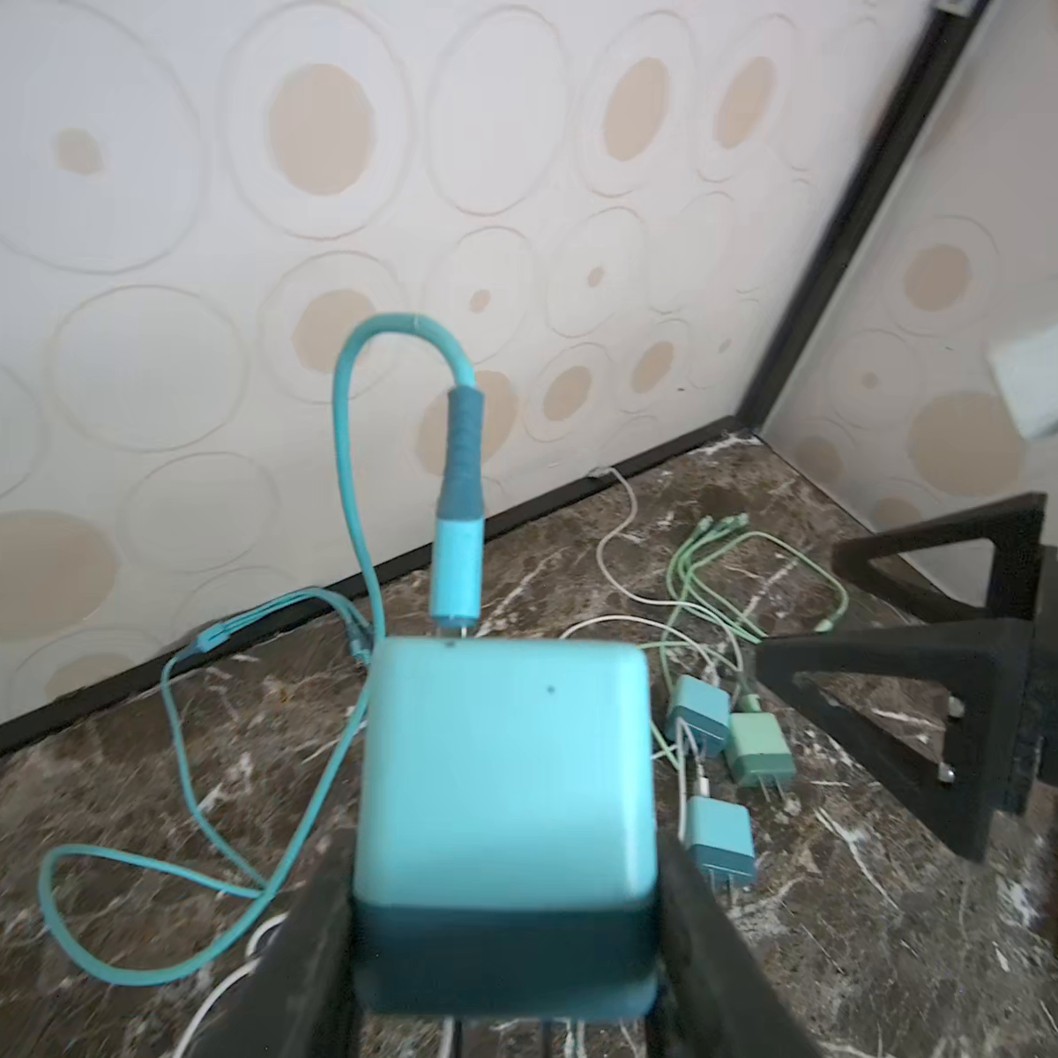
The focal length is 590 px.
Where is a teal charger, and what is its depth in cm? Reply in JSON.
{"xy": [506, 831], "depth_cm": 7.8}
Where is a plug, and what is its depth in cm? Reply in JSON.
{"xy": [718, 824], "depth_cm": 40.2}
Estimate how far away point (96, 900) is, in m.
0.356
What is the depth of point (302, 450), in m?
0.442
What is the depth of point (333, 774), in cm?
41.7
